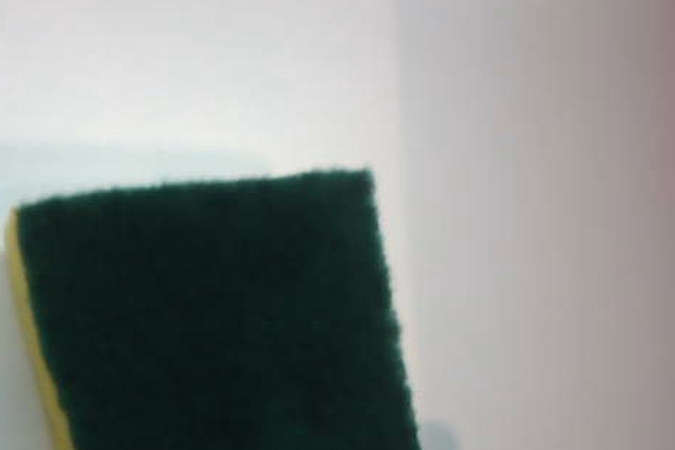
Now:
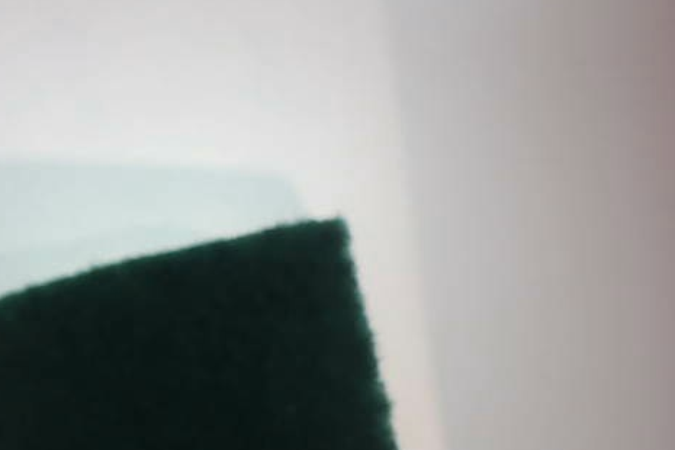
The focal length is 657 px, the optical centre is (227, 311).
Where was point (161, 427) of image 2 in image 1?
[208, 331]
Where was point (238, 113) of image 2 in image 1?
[269, 91]
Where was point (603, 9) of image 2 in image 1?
[589, 20]
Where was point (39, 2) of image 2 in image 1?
out of view
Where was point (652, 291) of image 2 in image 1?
[614, 270]
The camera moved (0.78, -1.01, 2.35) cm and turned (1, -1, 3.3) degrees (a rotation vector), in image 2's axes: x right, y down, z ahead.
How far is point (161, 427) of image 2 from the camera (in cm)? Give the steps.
In image 1: (208, 331)
Lens distortion: small
Corrected for the turn = (208, 331) rotated by (-1, 1, -3.3) degrees = (221, 343)
Parallax in y = 343 - 427 = -84 px
Pixels from centre = 343 - 311 = 32 px
Depth = (focal length · move down - pixels from centre · move ahead) / parallax = (657 · (-1.01) - 32 · 2.35) / (-84) = (-663.57 - 75.2) / (-84) = -738.77 / (-84) = 8.8 cm
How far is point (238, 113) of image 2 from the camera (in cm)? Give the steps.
In image 1: (269, 91)
Lens distortion: small
Corrected for the turn = (269, 91) rotated by (-1, 1, -3.3) degrees = (268, 101)
Parallax in x = 268 - 238 = 30 px
Pixels from centre = 268 - 227 = 41 px
Depth = (focal length · move right - pixels from centre · move ahead) / parallax = (657 · 0.78 - 41 · 2.35) / 30 = (512.46 - 96.35) / 30 = 416.11 / 30 = 13.9 cm
